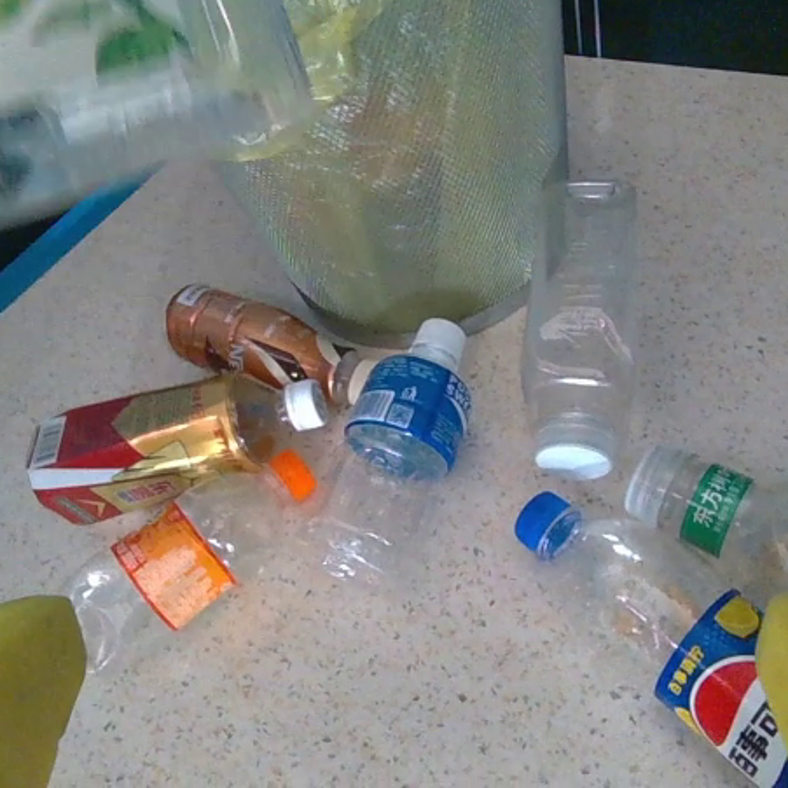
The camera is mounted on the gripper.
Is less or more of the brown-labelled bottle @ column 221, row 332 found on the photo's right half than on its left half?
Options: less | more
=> less
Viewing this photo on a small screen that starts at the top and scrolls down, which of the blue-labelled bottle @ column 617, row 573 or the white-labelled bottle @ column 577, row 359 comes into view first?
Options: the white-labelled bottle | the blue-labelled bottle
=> the white-labelled bottle
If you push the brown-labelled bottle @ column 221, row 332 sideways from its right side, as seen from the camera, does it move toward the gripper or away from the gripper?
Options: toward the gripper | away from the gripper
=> away from the gripper
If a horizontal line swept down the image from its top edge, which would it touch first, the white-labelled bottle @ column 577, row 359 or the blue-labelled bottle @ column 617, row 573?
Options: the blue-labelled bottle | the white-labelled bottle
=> the white-labelled bottle
